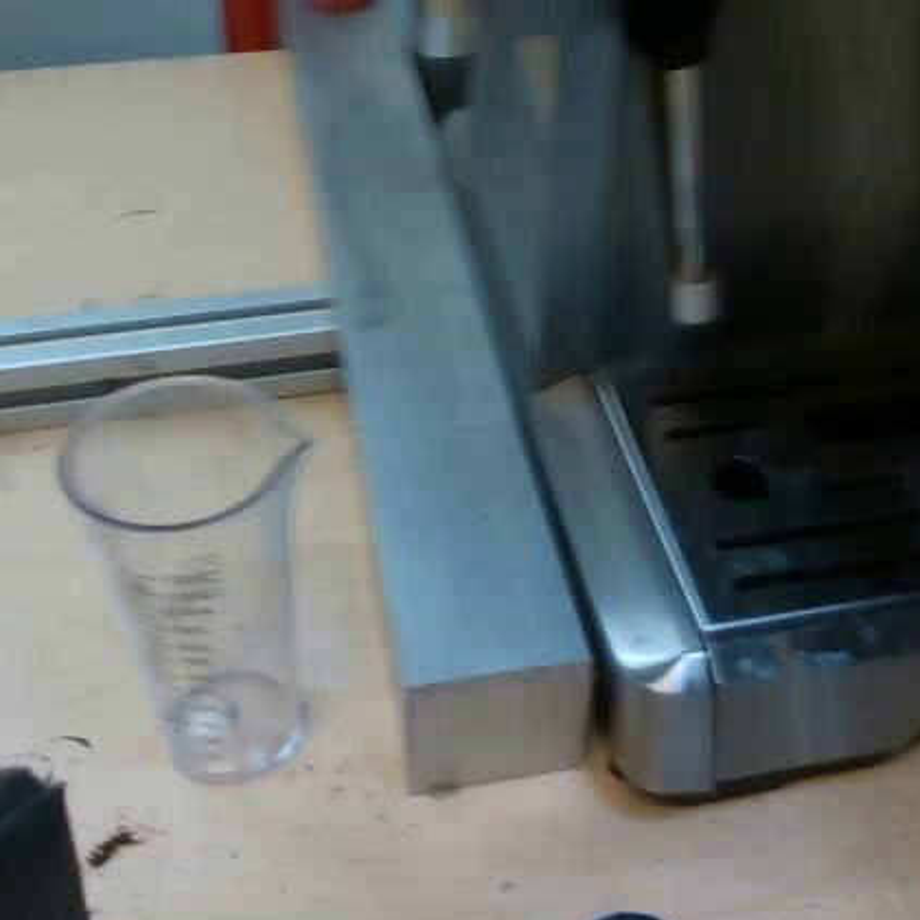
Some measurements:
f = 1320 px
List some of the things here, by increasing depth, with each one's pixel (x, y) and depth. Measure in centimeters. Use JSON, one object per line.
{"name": "clear plastic measuring cup", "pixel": [182, 485], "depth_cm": 34.8}
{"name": "metal bar", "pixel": [493, 658], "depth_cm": 35.2}

